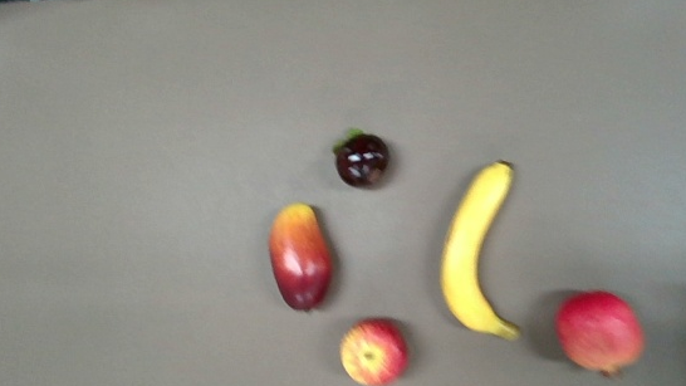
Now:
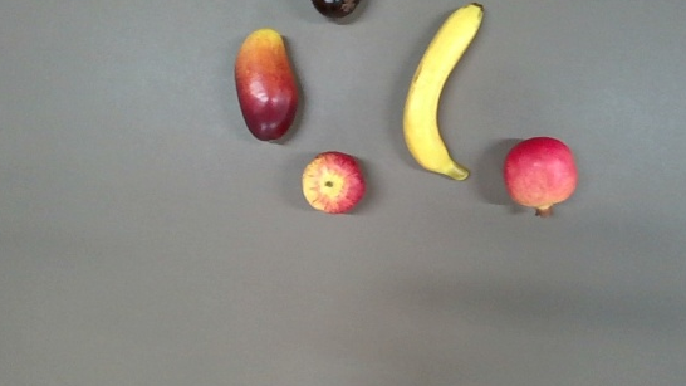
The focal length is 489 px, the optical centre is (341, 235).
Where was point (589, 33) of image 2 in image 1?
[629, 177]
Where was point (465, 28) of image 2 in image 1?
[495, 187]
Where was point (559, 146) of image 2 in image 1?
[615, 302]
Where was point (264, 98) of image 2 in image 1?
[298, 271]
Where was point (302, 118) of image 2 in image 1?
[338, 283]
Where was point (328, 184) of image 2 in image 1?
[367, 356]
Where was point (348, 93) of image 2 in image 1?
[383, 256]
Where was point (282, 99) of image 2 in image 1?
[315, 271]
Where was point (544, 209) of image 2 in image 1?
[609, 370]
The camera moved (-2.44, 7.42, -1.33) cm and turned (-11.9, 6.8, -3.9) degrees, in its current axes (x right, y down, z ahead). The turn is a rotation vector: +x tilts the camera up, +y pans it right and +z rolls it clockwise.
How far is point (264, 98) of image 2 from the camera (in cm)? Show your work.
In image 1: (298, 271)
Lens distortion: small
Corrected for the turn = (298, 271) rotated by (11.9, -6.8, 3.9) degrees = (239, 164)
Parallax in y = 164 - 98 = 66 px
Pixels from centre = 164 - 235 = -71 px
Depth = (focal length * move down - pixels from centre * move ahead) / parallax = (489 * 7.42 - (-71) * (-1.33)) / 66 = (3628.38 - 94.43) / 66 = 3533.95 / 66 = 53.5 cm
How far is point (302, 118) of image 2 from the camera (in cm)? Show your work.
In image 1: (338, 283)
Lens distortion: small
Corrected for the turn = (338, 283) rotated by (11.9, -6.8, 3.9) degrees = (280, 179)
Parallax in y = 179 - 118 = 61 px
Pixels from centre = 179 - 235 = -56 px
Depth = (focal length * move down - pixels from centre * move ahead) / parallax = (489 * 7.42 - (-56) * (-1.33)) / 61 = (3628.38 - 74.48) / 61 = 3553.9 / 61 = 58.3 cm
